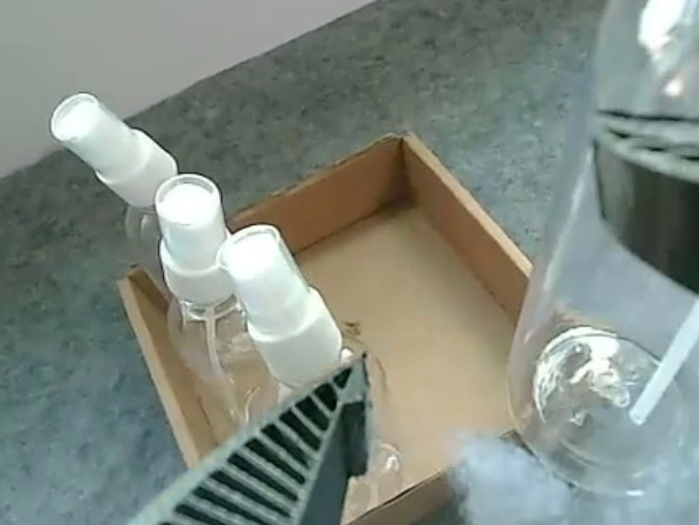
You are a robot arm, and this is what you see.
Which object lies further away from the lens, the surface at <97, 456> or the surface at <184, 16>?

The surface at <184, 16>.

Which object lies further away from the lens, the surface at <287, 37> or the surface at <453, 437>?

The surface at <287, 37>.

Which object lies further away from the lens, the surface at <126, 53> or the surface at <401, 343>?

The surface at <126, 53>.

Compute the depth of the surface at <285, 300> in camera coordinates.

221 millimeters.

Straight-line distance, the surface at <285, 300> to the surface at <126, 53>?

274 millimeters.

